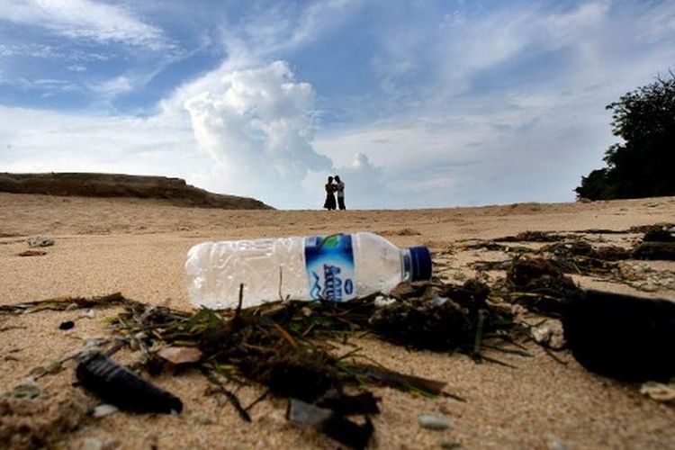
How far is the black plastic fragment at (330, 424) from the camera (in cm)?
23.1
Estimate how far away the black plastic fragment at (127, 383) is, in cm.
26.6
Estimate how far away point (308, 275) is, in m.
0.53
